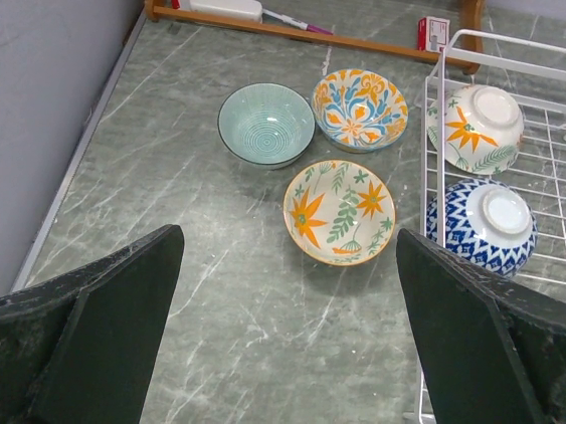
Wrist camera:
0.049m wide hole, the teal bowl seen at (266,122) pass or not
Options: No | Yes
No
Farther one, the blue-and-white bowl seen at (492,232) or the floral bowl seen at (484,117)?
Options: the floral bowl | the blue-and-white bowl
the floral bowl
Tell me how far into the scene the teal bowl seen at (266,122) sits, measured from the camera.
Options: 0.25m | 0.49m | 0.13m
0.49m
